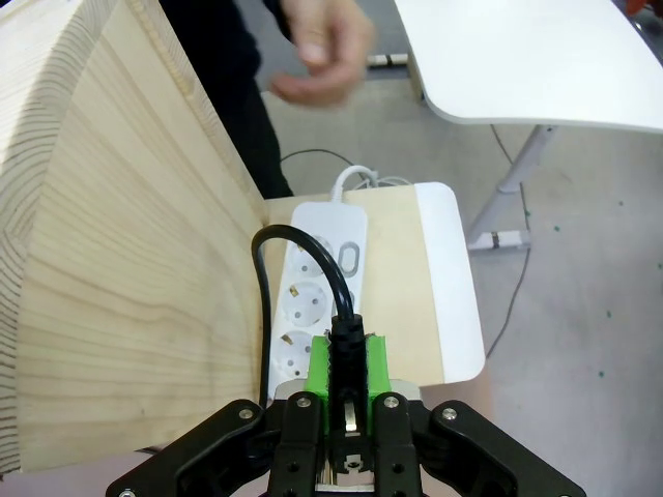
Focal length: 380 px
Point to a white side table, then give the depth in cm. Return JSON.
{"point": [539, 56], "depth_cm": 52.3}
